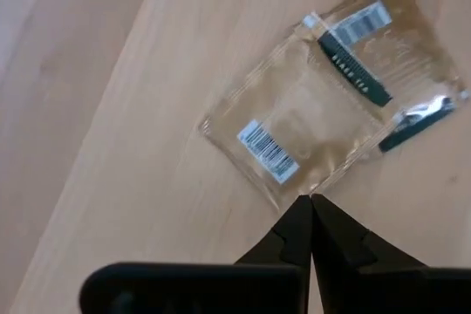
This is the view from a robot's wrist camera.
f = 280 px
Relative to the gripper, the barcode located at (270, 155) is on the left.
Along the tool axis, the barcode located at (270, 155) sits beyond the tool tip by 0.035 m.
